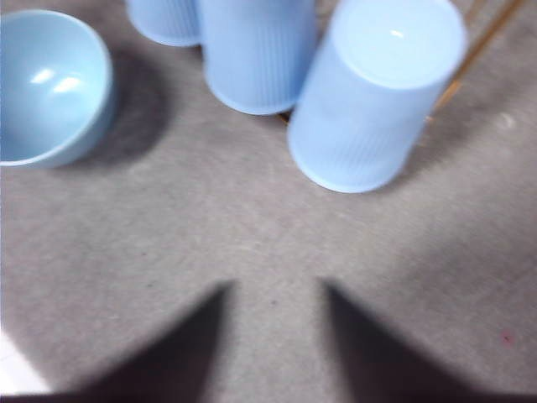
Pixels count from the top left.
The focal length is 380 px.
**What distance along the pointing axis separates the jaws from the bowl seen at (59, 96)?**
About 224 millimeters along the axis.

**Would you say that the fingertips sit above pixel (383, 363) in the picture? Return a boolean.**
True.

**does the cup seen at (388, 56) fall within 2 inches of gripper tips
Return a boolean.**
false

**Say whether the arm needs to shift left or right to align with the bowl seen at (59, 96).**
That's left.

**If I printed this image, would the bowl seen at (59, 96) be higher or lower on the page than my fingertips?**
The bowl seen at (59, 96) is higher in the image.

